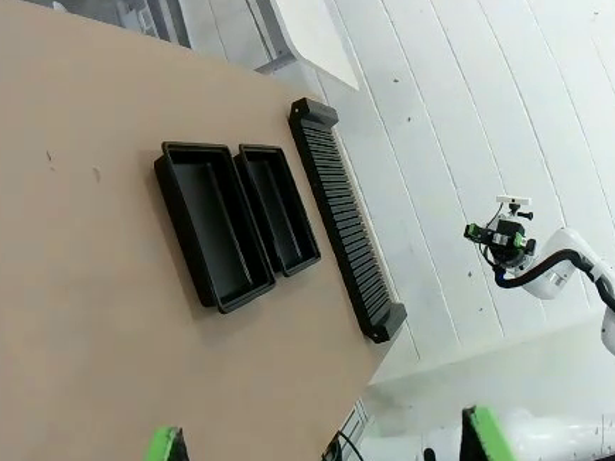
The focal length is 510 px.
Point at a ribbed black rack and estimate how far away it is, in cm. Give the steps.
Location: (379, 316)
Opposite edges: (305, 99), (389, 338)
Apparent size = sqrt((389 - 305)**2 + (338 - 99)**2) = 253 px
Physical size ~ 46.9 cm
Depth = focal length * physical size / apparent size = 510 * 46.9 / 253 = 94.5 cm
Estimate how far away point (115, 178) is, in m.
0.45
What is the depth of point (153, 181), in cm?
50.7
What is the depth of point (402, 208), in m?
2.08
